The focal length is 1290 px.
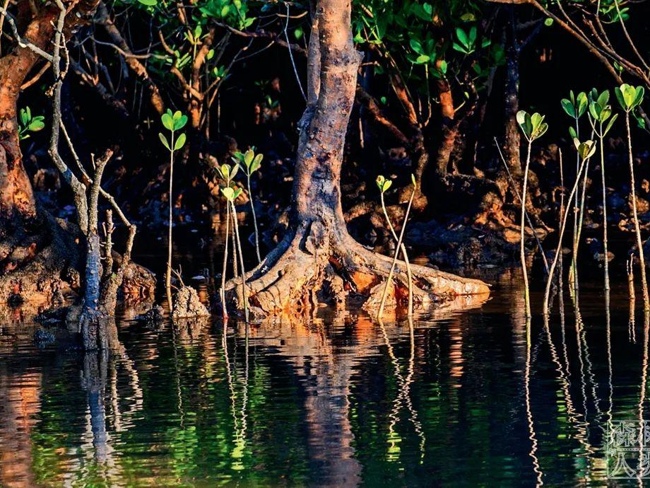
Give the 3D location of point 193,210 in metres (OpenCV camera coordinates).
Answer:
(-2.91, -0.74, 28.63)

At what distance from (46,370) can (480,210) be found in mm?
12073

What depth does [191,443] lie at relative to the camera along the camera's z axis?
7.55m

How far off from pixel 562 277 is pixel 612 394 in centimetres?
668

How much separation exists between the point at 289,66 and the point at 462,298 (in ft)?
50.5

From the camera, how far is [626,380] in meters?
8.95

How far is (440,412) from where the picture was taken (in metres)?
8.12

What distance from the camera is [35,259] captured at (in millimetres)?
15050

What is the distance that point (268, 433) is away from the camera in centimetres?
775

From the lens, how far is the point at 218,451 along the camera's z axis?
7369 millimetres

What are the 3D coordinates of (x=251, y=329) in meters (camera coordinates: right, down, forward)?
(-0.70, 0.81, 12.17)

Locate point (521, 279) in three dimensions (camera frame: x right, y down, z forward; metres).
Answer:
(2.41, 0.44, 15.87)

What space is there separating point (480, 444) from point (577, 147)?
5.44 m

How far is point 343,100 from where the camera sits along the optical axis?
46.1ft

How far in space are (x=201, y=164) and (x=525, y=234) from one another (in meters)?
9.10

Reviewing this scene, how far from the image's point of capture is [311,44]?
14741 millimetres

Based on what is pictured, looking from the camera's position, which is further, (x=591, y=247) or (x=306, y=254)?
(x=591, y=247)

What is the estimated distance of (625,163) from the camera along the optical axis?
2466 centimetres

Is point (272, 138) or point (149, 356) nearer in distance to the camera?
point (149, 356)

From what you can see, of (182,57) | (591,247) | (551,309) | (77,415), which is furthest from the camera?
(182,57)

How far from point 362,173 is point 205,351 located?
1463cm

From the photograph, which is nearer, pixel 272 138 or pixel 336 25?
pixel 336 25

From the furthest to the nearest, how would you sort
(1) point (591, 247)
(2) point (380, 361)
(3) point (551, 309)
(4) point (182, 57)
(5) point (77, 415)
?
(4) point (182, 57) > (1) point (591, 247) > (3) point (551, 309) > (2) point (380, 361) > (5) point (77, 415)
